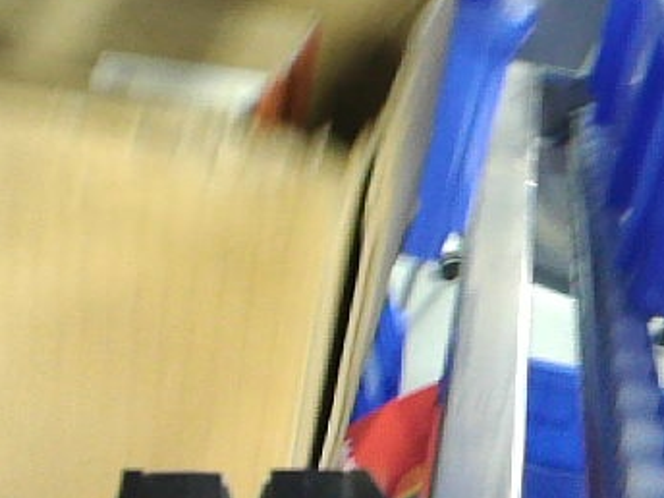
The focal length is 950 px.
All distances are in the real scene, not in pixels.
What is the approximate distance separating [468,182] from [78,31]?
26.9cm

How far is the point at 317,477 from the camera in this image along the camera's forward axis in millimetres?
112

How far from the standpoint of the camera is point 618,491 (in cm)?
47.4

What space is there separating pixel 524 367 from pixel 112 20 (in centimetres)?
27.4

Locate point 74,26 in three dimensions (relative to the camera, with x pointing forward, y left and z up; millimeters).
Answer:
(472, 128, 111)

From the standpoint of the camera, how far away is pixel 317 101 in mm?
537

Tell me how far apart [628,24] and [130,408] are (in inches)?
27.38

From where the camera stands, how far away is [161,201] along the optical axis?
24.4 cm

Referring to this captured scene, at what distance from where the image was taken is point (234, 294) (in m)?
0.254

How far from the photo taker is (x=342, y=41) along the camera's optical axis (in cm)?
52.5

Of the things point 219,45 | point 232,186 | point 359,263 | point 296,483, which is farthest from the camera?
point 219,45

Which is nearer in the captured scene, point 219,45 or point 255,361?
point 255,361

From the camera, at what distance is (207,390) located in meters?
0.272

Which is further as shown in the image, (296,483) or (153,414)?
(153,414)

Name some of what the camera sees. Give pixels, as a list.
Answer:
- red packet (390, 431)

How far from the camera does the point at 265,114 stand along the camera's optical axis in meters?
0.419

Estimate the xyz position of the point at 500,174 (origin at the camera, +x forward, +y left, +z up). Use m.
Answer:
(0.740, -0.125, 0.056)

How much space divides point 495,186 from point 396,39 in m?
0.228
